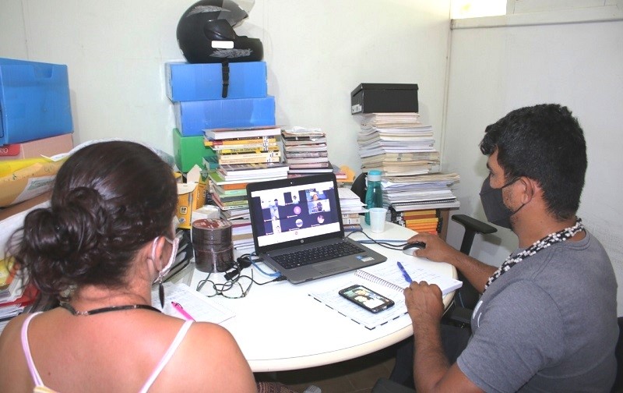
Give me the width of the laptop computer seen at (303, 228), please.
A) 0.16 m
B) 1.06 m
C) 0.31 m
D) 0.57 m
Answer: C
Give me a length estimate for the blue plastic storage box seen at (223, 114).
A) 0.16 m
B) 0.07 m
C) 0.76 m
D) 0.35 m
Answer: D
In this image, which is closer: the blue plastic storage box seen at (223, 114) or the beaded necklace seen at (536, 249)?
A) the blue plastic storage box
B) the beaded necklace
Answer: B
